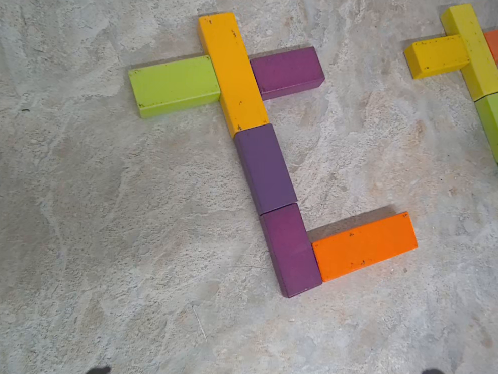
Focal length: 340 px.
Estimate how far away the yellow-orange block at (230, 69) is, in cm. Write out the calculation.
True size ≈ 8.9 cm
Opposite edges: (212, 14), (250, 128)
Apparent size = √((250 − 212)² + (128 − 14)²) = 120 px
Distance = focal length × true size ÷ apparent size = 340 × 8.9 ÷ 120 = 25.2 cm
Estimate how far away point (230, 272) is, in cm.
23.9
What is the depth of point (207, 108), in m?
0.258
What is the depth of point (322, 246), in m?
0.246
